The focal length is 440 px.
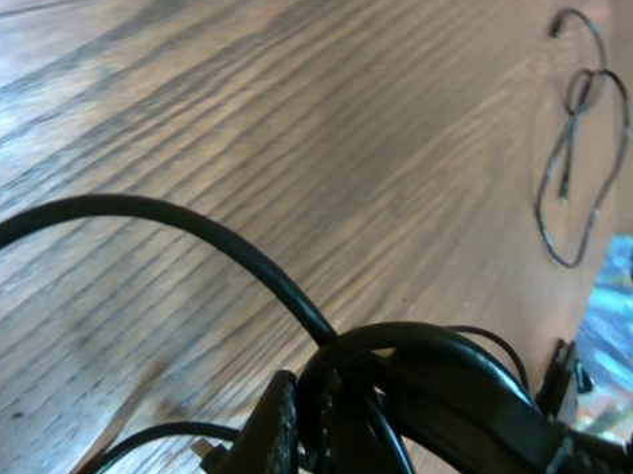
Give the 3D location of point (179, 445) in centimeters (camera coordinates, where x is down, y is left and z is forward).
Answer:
(8.0, 5.3, 16.6)

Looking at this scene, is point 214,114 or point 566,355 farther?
point 566,355

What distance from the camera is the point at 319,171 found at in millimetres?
214

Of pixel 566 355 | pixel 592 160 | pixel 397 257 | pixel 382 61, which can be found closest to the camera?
pixel 382 61

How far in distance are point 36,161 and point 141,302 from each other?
0.056m

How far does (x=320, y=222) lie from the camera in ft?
0.713

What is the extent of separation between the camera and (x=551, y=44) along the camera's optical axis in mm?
474

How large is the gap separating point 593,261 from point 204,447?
0.723m

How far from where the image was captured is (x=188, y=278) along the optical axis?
0.165m

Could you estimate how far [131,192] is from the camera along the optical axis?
0.479ft

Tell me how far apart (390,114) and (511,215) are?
21.8 centimetres

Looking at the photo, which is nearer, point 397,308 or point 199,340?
point 199,340

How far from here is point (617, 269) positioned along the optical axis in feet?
3.021

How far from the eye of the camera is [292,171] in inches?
7.91

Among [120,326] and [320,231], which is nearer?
[120,326]

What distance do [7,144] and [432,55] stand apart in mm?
252

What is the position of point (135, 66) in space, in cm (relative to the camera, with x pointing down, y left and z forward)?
(-5.7, 6.0, 14.4)

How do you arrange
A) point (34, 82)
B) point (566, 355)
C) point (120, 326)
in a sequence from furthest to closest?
point (566, 355) → point (120, 326) → point (34, 82)

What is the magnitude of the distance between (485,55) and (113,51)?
0.304m

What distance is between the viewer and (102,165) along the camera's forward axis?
0.456 ft

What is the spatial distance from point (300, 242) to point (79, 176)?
0.101m

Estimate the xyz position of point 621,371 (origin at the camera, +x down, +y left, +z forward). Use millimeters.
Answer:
(321, -728, 1038)

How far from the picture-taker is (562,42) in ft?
1.648
